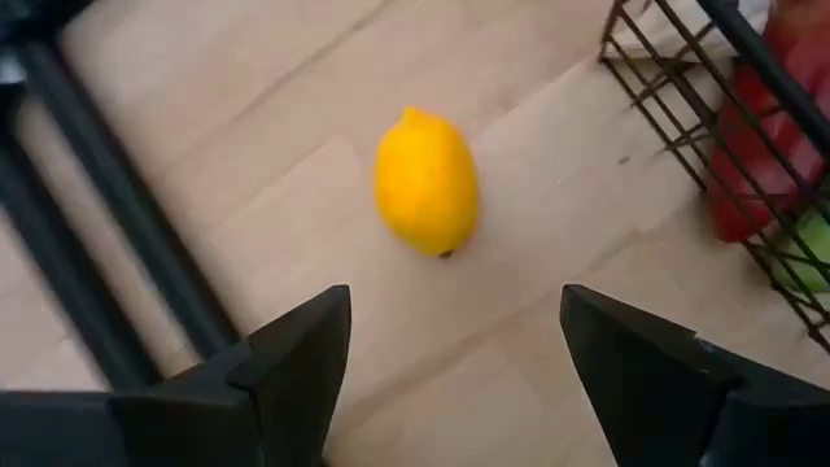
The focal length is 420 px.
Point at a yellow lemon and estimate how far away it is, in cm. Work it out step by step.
Position in the image: (426, 197)
Opposite edges: (426, 112), (426, 254)
Apparent size = 254 − 112 = 142 px
Real size ≈ 6.6 cm
Depth = focal length × real size ÷ apparent size = 420 × 6.6 ÷ 142 = 19.5 cm
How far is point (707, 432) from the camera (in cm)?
6.1
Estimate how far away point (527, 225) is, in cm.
22.4
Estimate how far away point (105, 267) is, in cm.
24.8
